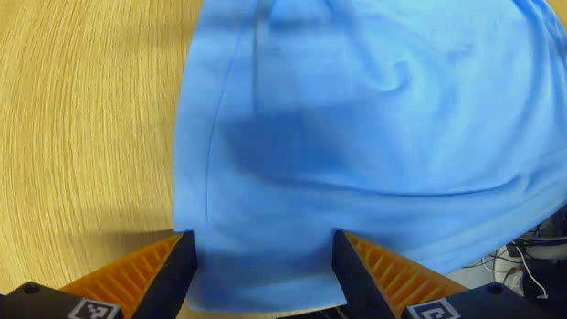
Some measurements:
How far off is the surface at 385,125 from the surface at 425,243 in cm? Digits only.
=> 8.6
Quick sanity check: the surface at 199,107 more than 7 cm out from the camera?
=> yes
What's the range from the camera to the surface at 425,243 in cm? Digits only.
=> 15.8
What's the camera's distance to the surface at 385,125 in cm? Digits only.
=> 16.1
Camera-to-surface at 90,196 range in cm? Digits only.
=> 14.0
Measure the straight-line distance from the surface at 111,201 to the surface at 199,107. (Unit: cm) Digits only.
=> 7.9
Distance of the surface at 111,201 from the lens in cm? Digits only.
=> 14.1
